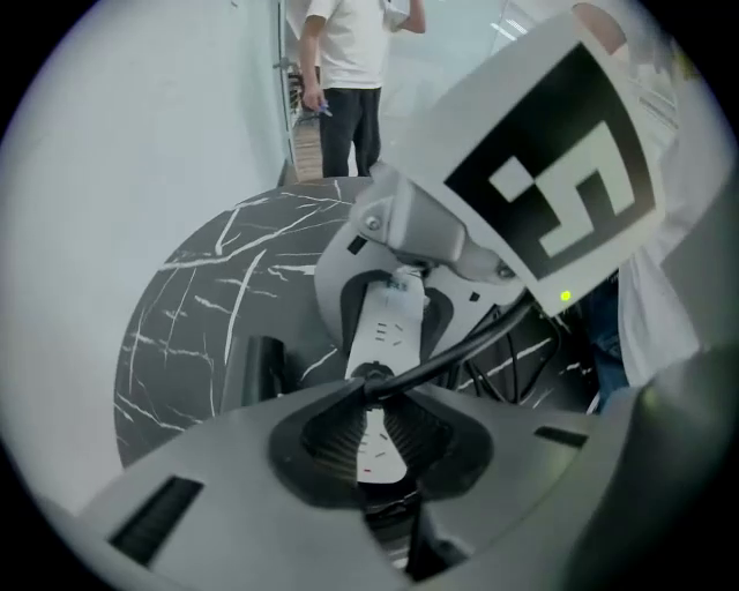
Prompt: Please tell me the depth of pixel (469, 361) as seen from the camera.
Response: Around 15.8 cm

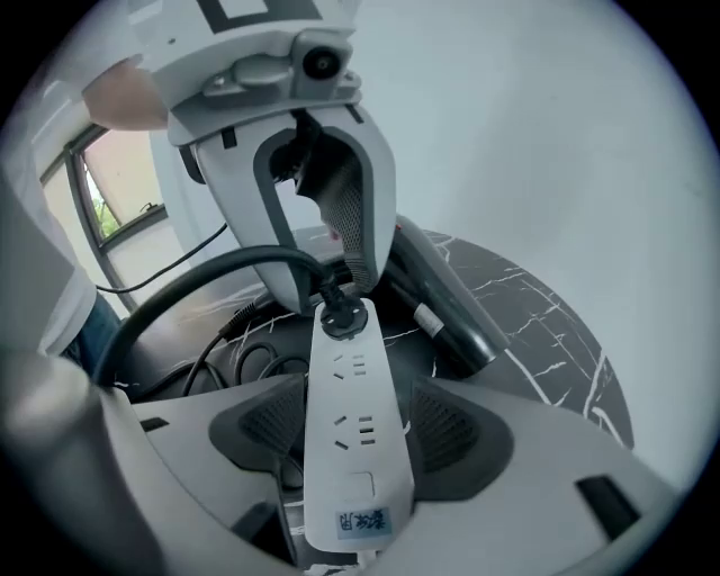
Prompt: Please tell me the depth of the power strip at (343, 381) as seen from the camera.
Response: Around 8.4 cm

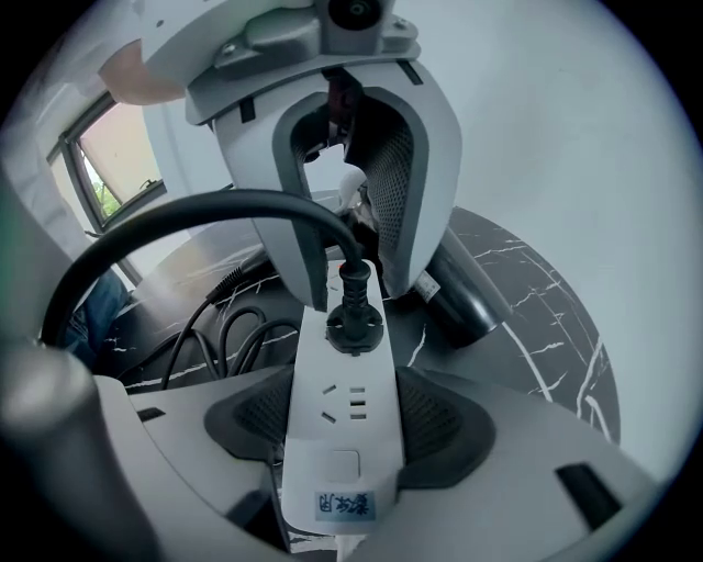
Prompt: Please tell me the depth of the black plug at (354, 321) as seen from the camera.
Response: Around 7.0 cm

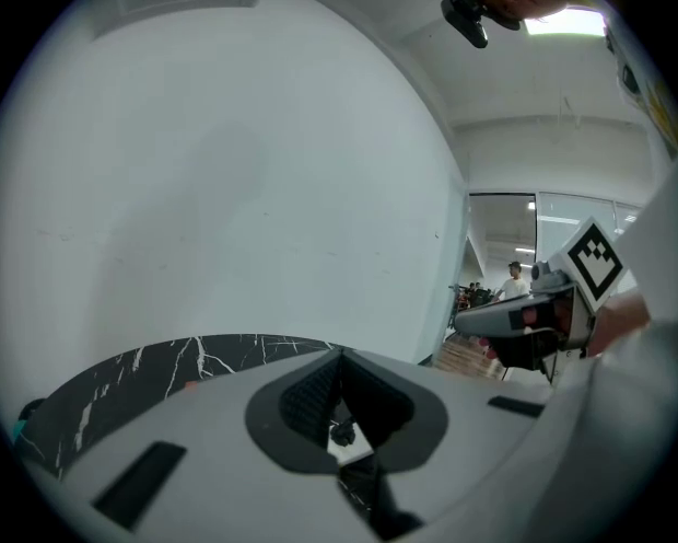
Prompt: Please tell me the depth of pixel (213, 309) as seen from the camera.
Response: Around 39.7 cm

